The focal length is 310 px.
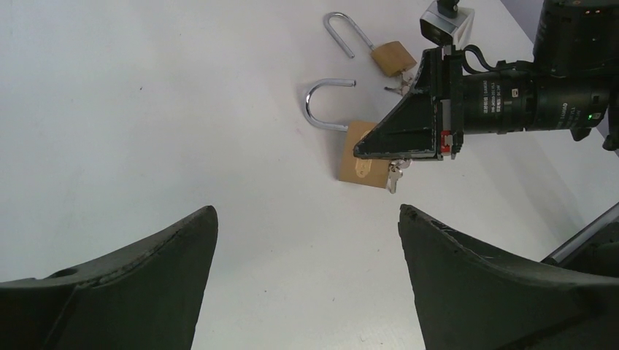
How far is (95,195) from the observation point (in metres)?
0.260

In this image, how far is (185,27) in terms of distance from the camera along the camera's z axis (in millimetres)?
357

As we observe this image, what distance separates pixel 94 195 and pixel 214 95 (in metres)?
0.149

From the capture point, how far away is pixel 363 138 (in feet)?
1.049

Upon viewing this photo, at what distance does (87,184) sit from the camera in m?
0.261

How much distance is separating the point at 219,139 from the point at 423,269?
252mm

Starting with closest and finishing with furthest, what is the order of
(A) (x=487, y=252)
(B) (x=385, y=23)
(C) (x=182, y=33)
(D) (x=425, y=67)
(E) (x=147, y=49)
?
(A) (x=487, y=252) → (D) (x=425, y=67) → (E) (x=147, y=49) → (C) (x=182, y=33) → (B) (x=385, y=23)

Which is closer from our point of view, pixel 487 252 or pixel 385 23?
pixel 487 252

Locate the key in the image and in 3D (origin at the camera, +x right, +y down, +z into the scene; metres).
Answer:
[393, 177], at (0.089, 0.002, 0.338)

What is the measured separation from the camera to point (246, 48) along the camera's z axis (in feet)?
1.225

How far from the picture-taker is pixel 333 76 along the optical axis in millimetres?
403

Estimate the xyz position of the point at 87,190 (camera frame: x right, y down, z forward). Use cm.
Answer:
(-18.6, 1.2, 25.9)

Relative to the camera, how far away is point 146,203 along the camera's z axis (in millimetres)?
271

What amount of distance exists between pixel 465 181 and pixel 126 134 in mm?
394

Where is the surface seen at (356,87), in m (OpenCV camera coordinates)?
(0.059, -0.115, 0.410)

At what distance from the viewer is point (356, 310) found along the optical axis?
0.967 ft

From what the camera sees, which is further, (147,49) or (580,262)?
(580,262)

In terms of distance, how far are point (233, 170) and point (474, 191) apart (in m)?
0.308
